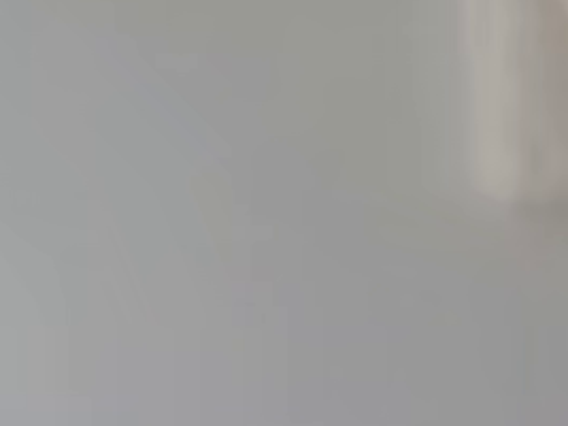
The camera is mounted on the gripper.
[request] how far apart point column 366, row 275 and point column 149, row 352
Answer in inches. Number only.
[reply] 3
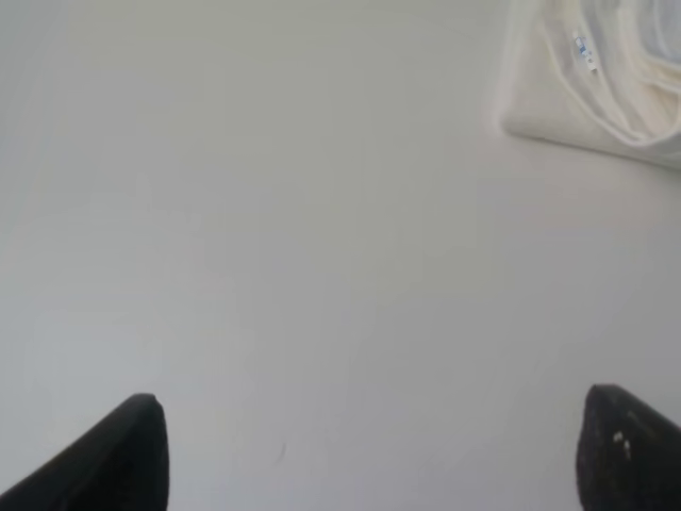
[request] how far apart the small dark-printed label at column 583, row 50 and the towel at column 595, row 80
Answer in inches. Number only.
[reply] 1
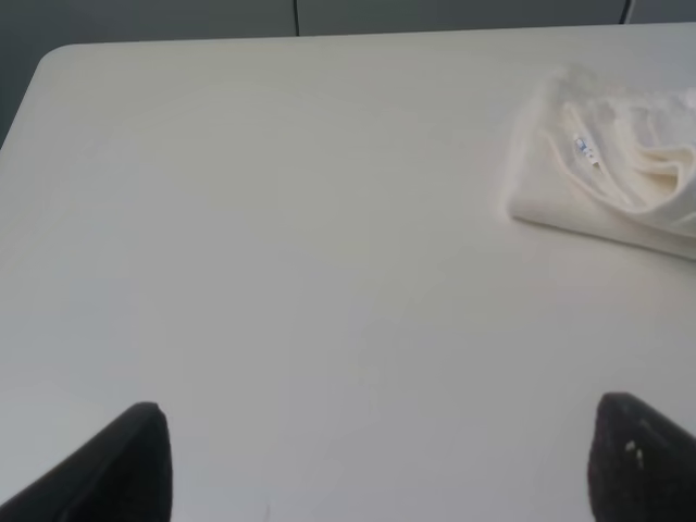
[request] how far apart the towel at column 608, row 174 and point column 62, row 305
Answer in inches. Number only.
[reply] 16
